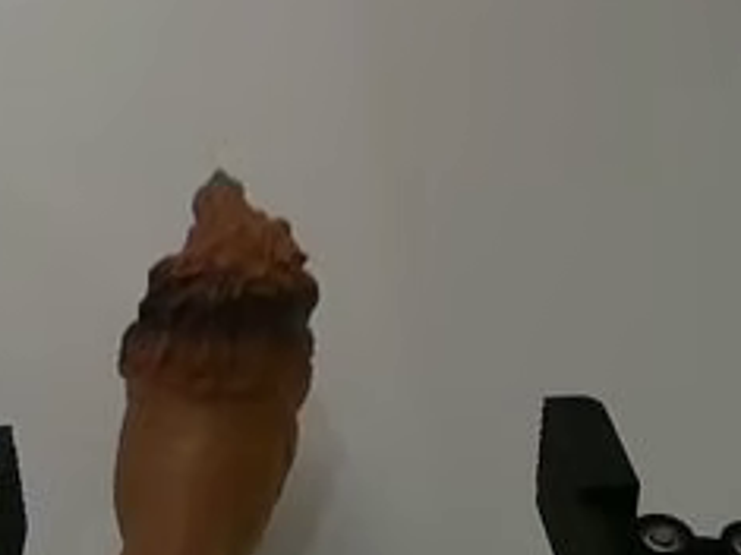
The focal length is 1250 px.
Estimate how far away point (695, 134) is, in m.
0.34
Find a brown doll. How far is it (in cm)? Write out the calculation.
Position in the image: (219, 348)
Edges: (122, 444), (288, 463)
Size in pixels = sqrt((288 - 122)^2 + (463 - 444)^2) = 167 px
Actual size: about 2.8 cm
Depth = focal length * actual size / size in pixels = 1250 * 2.8 / 167 = 21.0 cm
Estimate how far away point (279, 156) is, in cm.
32.3
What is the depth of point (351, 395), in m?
0.28
